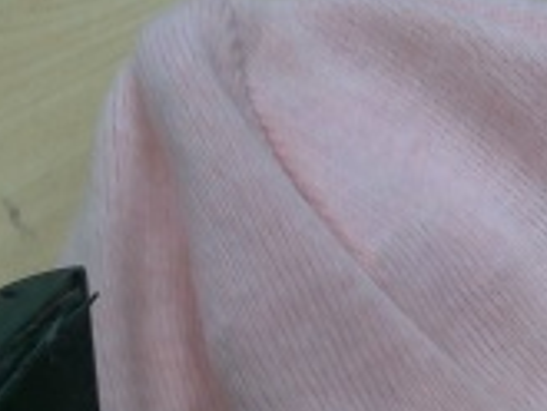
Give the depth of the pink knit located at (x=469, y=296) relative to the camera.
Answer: Depth: 16.0 cm.
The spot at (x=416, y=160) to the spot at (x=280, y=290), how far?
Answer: Just about 5.4 cm.
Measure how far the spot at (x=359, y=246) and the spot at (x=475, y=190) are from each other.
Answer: It comes to 3.3 cm.
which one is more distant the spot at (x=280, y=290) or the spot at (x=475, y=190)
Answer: My answer is the spot at (x=475, y=190).
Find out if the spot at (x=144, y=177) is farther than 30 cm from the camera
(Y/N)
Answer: N.
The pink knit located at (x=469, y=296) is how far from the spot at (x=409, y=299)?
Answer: Somewhere around 1.4 cm.
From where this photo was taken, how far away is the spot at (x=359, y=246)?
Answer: The spot at (x=359, y=246) sits about 16.9 cm away.
